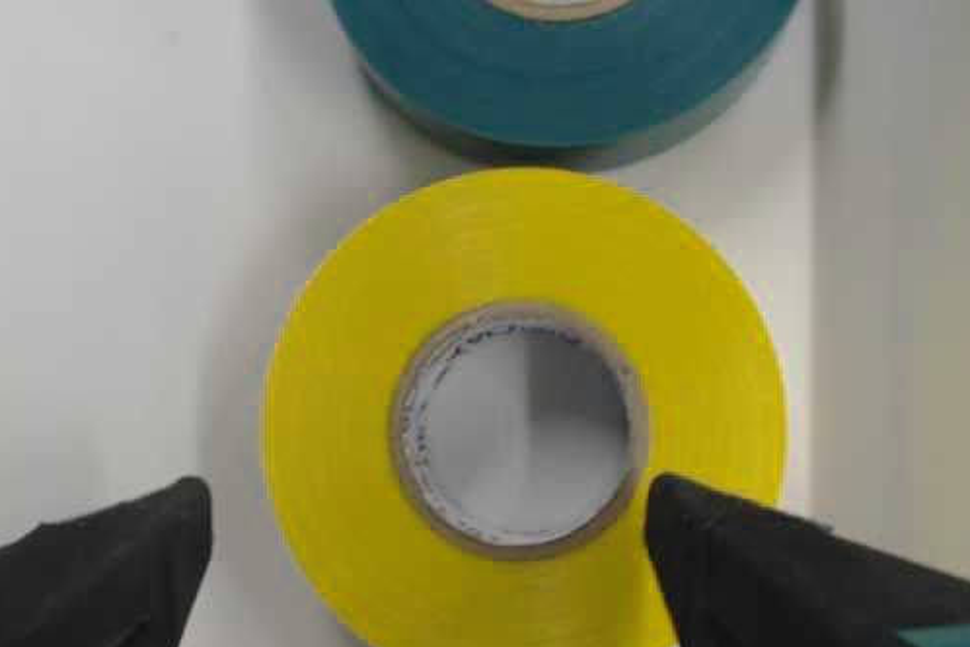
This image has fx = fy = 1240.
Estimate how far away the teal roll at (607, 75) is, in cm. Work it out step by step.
True size ≈ 5.0 cm
Edge pixels: (373, 75), (741, 75)
Size in pixels = 741 - 373 = 368 px
Depth = focal length × true size / size in pixels = 1240 × 5.0 / 368 = 16.8 cm
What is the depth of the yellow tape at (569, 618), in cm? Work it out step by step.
True size ≈ 7.1 cm
Edge pixels: (364, 640), (667, 214)
Size in pixels = √((667 - 364)² + (640 - 214)²) = 523 px
Depth = focal length × true size / size in pixels = 1240 × 7.1 / 523 = 16.8 cm
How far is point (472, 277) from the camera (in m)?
0.171
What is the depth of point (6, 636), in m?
0.107
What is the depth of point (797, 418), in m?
0.184
